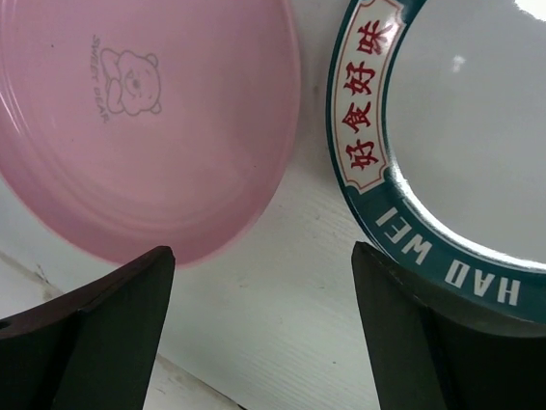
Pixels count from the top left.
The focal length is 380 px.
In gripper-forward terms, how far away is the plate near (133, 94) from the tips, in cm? about 9.6cm
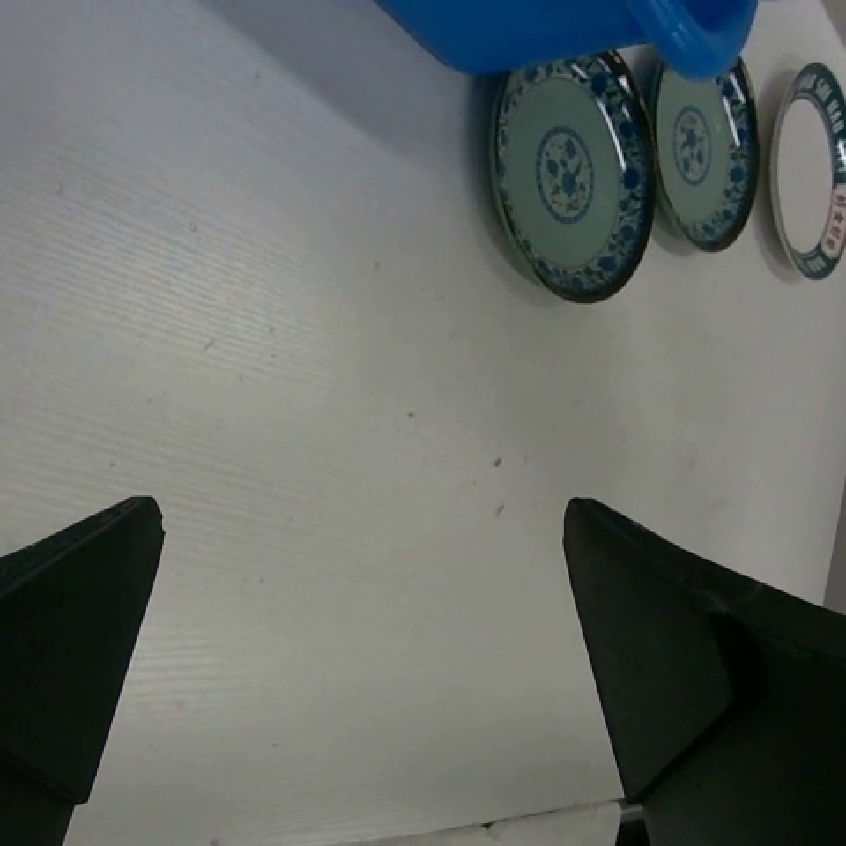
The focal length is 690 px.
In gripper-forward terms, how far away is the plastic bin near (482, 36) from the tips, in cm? about 24.1cm
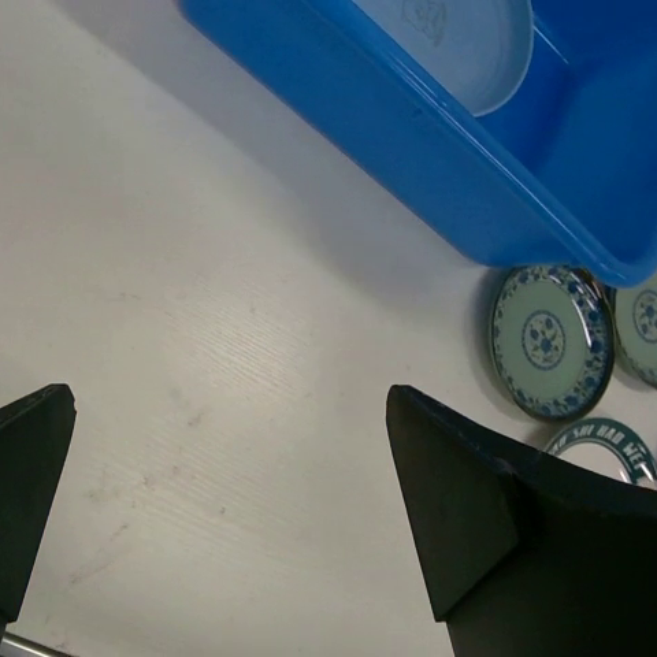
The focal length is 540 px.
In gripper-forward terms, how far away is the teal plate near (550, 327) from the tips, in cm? about 22.2cm
